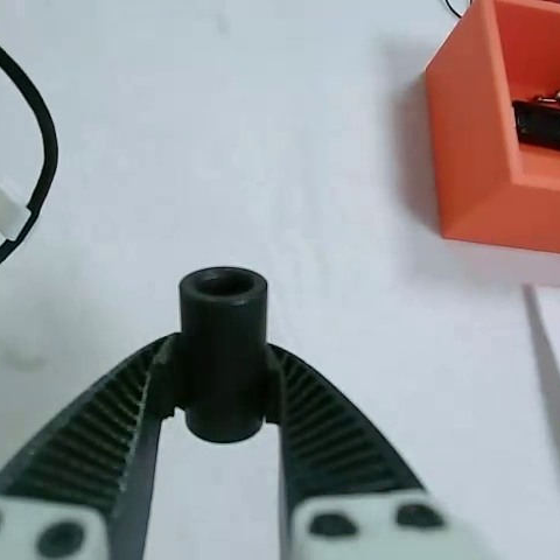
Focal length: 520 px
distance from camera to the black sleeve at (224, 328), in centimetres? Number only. 11.9
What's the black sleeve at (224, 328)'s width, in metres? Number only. 0.023
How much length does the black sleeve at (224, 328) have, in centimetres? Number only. 4.4
